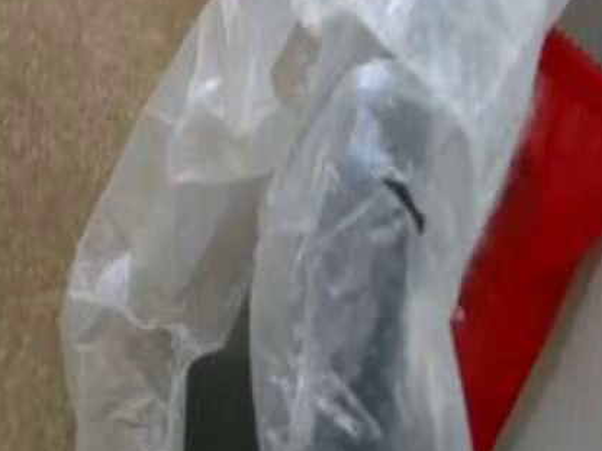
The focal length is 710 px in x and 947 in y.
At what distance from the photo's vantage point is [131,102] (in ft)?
1.40

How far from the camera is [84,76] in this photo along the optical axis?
1.383ft

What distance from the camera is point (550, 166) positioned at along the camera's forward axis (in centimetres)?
17.8

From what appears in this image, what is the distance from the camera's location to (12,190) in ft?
1.22

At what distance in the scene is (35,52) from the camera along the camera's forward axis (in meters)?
0.41

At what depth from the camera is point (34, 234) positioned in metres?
0.37

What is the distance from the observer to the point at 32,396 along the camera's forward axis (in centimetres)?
33.1

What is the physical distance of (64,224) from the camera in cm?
37.7

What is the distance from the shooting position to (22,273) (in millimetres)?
354
